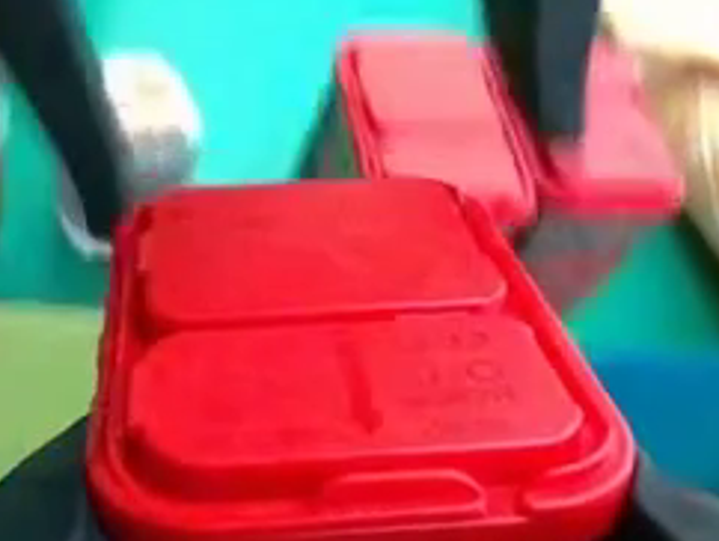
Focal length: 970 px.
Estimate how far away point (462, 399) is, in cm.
8.3
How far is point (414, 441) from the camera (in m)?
0.079
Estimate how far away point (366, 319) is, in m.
0.094
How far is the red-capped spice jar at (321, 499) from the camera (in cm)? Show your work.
Physical span: about 4.3 cm
Edge pixels: (96, 499), (622, 499)
Apparent span = 622 - 96 = 526 px
Depth = focal length * physical span / apparent span = 970 * 4.3 / 526 = 7.9 cm
